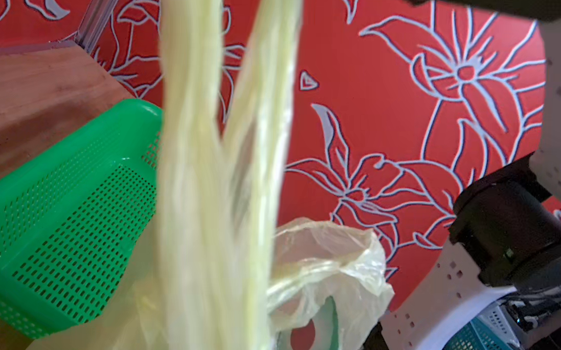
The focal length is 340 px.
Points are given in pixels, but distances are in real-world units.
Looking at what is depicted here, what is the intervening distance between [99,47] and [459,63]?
0.72 m

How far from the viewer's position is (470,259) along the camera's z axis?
0.41 meters

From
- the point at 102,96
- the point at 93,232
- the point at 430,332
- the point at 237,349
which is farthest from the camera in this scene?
the point at 102,96

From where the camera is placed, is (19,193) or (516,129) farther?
(516,129)

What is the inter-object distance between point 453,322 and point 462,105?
38.8cm

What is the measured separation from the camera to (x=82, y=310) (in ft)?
1.11

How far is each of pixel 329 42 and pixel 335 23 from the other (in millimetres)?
32

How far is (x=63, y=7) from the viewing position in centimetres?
58.4

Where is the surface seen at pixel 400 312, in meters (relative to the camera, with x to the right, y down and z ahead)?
(0.156, 0.175, 0.506)

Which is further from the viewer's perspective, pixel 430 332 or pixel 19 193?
pixel 430 332

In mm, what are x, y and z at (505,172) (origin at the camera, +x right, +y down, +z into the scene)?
(225, -3, 398)

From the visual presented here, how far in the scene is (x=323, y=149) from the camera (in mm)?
746

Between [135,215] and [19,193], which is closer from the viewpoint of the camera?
[19,193]

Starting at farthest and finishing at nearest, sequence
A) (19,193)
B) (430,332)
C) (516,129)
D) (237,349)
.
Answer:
(516,129) → (430,332) → (19,193) → (237,349)

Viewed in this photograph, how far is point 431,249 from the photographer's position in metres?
0.80

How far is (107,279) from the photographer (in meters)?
0.38

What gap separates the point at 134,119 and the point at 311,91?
35.8 cm

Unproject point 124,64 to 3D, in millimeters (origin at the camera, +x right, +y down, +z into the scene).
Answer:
(-352, -234, 719)

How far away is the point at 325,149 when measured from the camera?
74.6 centimetres

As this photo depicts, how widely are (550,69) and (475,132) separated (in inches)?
17.73

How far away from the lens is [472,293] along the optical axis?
412 millimetres

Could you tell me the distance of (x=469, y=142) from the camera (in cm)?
70.6

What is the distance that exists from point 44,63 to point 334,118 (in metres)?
0.56
